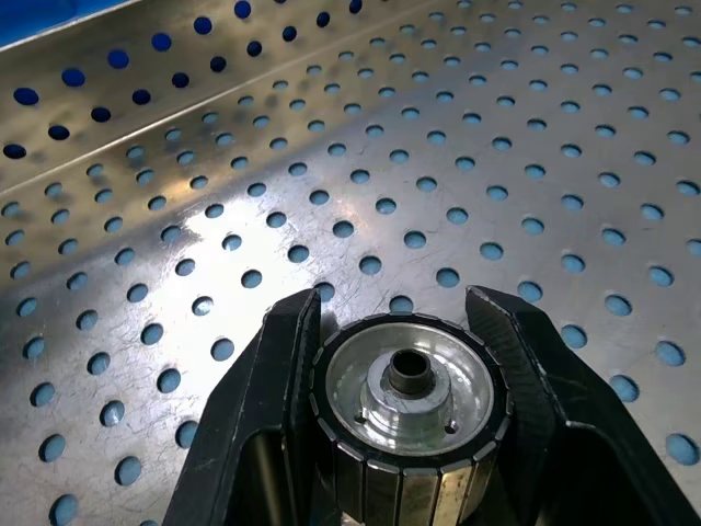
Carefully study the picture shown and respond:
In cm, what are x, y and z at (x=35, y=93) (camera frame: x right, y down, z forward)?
(-10.2, -5.6, 14.0)

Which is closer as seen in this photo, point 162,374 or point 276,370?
point 276,370

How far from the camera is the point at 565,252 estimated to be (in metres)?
0.12

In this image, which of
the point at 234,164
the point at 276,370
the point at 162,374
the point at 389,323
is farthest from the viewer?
the point at 234,164

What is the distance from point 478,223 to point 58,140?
14.7cm

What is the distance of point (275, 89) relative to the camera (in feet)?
0.56

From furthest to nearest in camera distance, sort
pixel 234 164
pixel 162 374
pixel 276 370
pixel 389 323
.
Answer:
pixel 234 164 → pixel 162 374 → pixel 389 323 → pixel 276 370

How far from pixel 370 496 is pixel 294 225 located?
0.08 metres

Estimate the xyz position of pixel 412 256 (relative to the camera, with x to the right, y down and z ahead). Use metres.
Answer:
(0.020, -0.002, 0.124)

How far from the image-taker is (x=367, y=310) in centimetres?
11.6

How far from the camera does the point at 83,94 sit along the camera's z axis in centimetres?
14.7

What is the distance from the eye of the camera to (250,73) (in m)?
0.17

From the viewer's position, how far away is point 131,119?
0.16 m

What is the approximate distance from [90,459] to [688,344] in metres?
0.15

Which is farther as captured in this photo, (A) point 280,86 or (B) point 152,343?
(A) point 280,86

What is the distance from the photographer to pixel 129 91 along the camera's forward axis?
0.503 ft

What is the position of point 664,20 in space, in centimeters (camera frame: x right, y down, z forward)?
(13.0, -9.9, 17.2)

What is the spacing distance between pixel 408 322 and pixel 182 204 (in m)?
0.09

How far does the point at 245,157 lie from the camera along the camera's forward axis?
153 mm

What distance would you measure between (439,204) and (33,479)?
0.13 metres

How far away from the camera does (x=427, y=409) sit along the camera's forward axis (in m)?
0.07

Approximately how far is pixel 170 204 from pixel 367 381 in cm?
10.2

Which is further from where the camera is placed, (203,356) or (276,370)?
(203,356)
